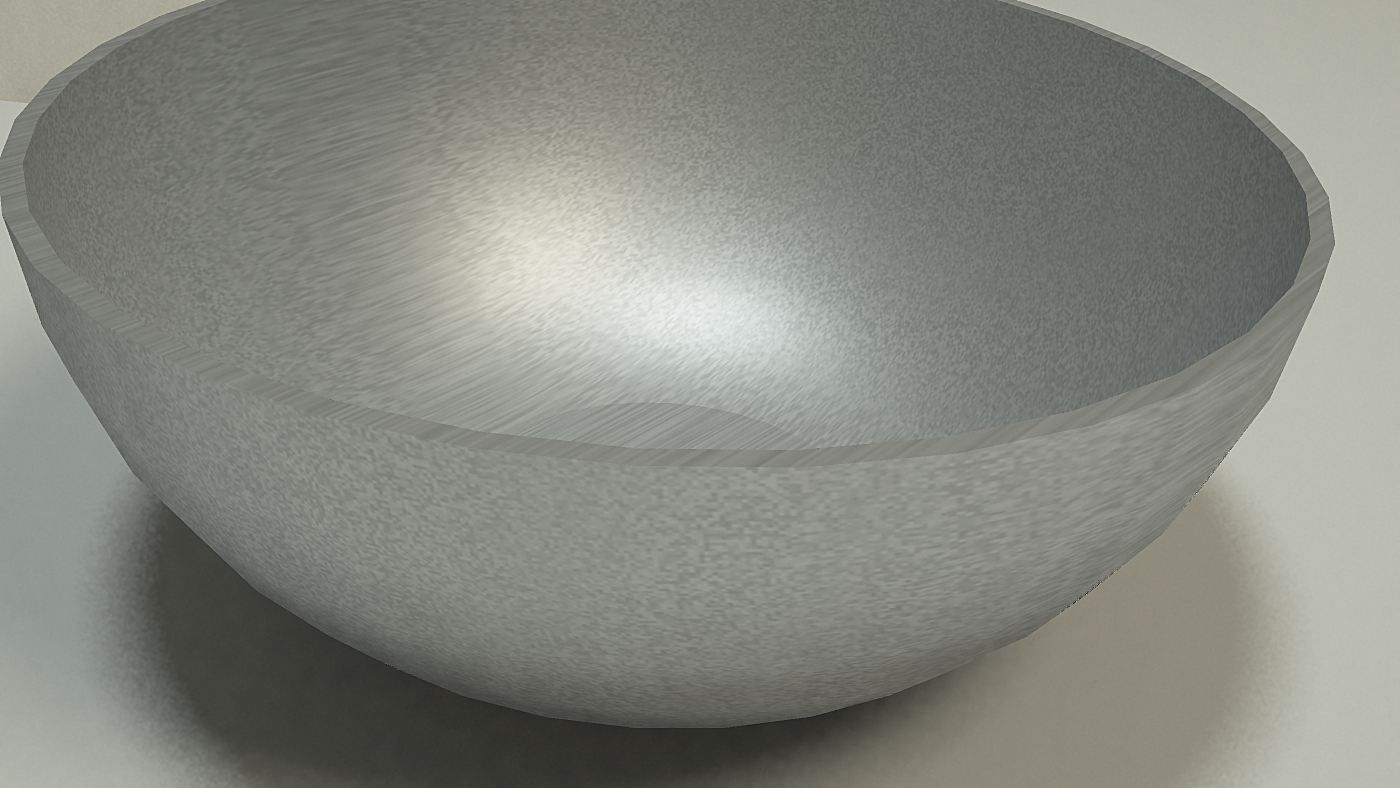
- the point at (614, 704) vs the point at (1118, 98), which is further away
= point at (1118, 98)
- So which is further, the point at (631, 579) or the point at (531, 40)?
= point at (531, 40)
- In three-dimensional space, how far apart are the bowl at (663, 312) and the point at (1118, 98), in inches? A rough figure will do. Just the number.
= 4
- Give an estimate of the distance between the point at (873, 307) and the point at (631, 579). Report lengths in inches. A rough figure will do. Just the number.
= 6
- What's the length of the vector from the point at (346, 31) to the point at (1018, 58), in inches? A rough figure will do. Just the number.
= 5
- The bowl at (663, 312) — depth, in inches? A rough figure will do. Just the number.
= 12
